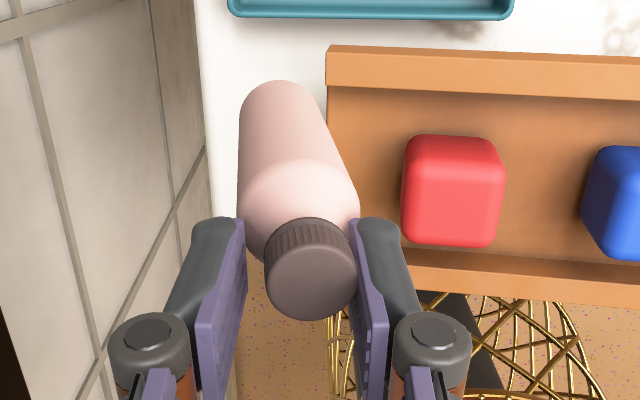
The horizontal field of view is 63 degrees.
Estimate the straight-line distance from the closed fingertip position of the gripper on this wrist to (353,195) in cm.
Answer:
3.0

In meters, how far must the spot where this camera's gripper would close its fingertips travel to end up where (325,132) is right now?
0.063

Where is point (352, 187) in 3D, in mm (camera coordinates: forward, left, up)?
(147, -9, 4)

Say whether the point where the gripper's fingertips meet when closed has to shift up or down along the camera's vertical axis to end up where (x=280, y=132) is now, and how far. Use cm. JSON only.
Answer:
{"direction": "up", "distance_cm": 4.3}

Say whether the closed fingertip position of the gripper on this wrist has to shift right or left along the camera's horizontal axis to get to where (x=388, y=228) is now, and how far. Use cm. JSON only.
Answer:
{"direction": "right", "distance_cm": 2.4}

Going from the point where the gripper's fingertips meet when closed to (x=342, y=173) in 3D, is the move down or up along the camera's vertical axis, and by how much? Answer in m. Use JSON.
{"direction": "up", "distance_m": 0.030}

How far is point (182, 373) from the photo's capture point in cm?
9.9

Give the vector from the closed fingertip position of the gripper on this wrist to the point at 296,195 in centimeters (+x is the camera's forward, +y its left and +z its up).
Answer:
(0.1, 0.0, 2.3)

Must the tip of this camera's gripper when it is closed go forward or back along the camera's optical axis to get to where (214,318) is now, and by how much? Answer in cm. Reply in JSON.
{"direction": "back", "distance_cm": 2.9}

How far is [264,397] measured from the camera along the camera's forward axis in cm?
179.7

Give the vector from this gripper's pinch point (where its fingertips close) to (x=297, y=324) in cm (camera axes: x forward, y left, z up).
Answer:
(151.7, 6.5, -37.3)

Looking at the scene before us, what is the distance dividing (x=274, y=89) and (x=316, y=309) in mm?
114

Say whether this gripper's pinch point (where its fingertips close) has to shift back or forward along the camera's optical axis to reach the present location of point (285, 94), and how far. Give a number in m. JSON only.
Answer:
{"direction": "forward", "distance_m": 0.069}

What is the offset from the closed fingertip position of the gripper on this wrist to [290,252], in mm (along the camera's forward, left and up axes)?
(-19, 0, 10)

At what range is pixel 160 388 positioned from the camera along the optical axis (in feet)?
0.291

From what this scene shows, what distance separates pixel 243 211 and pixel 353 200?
3.1cm

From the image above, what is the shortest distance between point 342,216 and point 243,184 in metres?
0.030

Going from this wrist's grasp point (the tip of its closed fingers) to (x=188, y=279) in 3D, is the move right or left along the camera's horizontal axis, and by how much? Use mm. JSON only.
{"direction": "left", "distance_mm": 23}

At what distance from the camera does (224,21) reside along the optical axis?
0.360 m

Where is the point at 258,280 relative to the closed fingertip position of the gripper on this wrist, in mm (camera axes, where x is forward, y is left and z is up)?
(1437, 180, -221)
